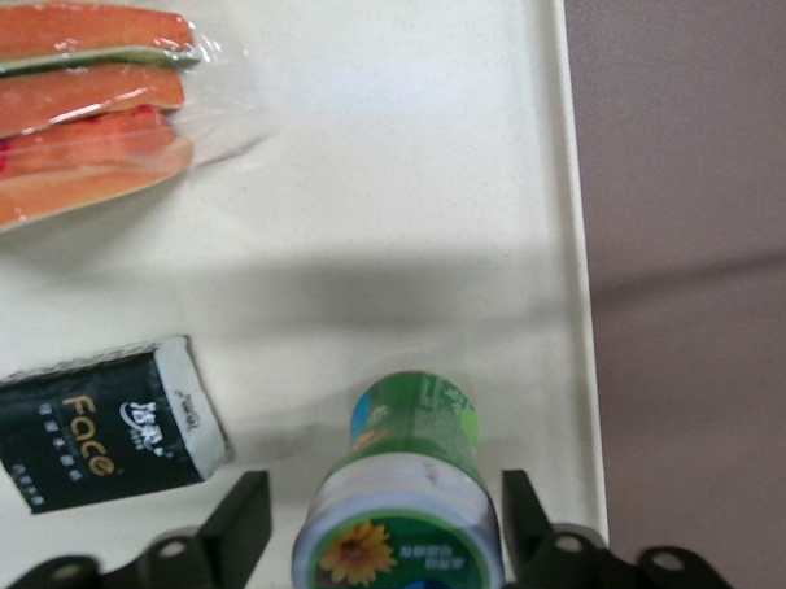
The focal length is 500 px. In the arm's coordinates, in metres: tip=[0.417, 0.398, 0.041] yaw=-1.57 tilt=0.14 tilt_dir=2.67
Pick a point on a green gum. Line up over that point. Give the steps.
Green gum: pixel (404, 514)
Going straight down, the gripper lands at: (389, 483)
Error right in the picture ~ 0.008 m
Error up in the picture ~ 0.014 m (measured in the arm's xy plane; from this camera angle, the point appears below the landing spot)
Picture right, in the arm's axes = (cos(yaw), sin(yaw)) = (cos(-1.57), sin(-1.57)) = (0.001, -1.000)
Picture up, in the arm's axes = (-sin(yaw), cos(yaw)) = (1.000, 0.001)
Move = error right * picture right + error up * picture up = 0.008 * (0.001, -1.000) + 0.014 * (1.000, 0.001) = (0.014, -0.008) m
New position = tip + move = (0.417, 0.398) + (0.014, -0.008) = (0.431, 0.390) m
Distance to move = sqrt(0.014**2 + (-0.008)**2) = 0.016 m
Lined up already (within 0.02 m)? 0.016 < 0.02, so yes
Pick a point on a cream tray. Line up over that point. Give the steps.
Cream tray: pixel (391, 195)
Going straight down, the gripper lands at: (389, 483)
Error right in the picture ~ -0.003 m
Error up in the picture ~ 0.086 m
Picture right, in the arm's axes = (cos(yaw), sin(yaw)) = (cos(-1.57), sin(-1.57)) = (0.001, -1.000)
Picture up, in the arm's axes = (-sin(yaw), cos(yaw)) = (1.000, 0.001)
Move = error right * picture right + error up * picture up = -0.003 * (0.001, -1.000) + 0.086 * (1.000, 0.001) = (0.086, 0.003) m
New position = tip + move = (0.417, 0.398) + (0.086, 0.003) = (0.503, 0.401) m
Distance to move = sqrt(0.086**2 + 0.003**2) = 0.086 m
Lined up already (within 0.02 m)? 0.086 >= 0.02, so no
